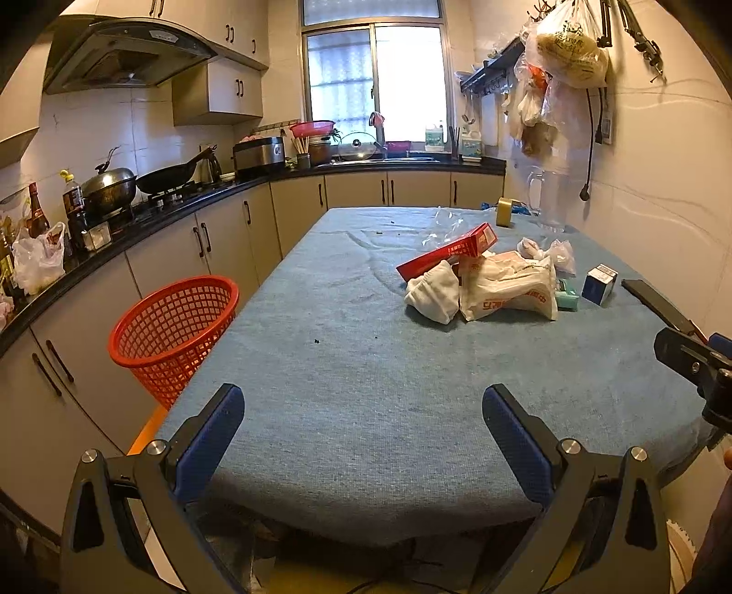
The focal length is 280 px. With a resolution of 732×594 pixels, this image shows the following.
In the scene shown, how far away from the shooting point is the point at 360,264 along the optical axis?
15.88 inches

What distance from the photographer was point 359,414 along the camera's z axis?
18.4 cm

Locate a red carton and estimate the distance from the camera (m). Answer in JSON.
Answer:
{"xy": [451, 251], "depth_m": 0.274}

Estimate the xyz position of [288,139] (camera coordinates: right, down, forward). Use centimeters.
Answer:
(-58.4, -128.9, 186.4)

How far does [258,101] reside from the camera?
163.9 cm

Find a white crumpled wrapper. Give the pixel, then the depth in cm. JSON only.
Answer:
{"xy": [503, 288], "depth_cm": 26.2}

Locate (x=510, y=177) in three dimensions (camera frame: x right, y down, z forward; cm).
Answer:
(82.6, -71.7, 130.2)

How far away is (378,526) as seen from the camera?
11.8cm

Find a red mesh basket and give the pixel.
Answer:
(174, 329)

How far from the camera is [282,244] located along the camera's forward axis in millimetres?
1785

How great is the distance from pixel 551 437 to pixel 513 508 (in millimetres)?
92

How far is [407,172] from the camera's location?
1.470 meters

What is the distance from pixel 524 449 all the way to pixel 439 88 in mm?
2370

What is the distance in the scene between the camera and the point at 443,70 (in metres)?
1.530

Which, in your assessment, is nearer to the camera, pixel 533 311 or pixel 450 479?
pixel 450 479

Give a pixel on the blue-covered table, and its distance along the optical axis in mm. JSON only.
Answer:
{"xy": [348, 357], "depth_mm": 236}

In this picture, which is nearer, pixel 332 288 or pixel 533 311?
pixel 533 311

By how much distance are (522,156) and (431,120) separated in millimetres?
977

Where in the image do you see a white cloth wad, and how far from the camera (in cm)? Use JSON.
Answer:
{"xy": [435, 295], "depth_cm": 26.0}

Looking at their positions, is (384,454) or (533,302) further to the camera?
(533,302)

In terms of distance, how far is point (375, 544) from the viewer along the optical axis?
0.116 metres

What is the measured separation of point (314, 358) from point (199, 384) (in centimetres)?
10.7
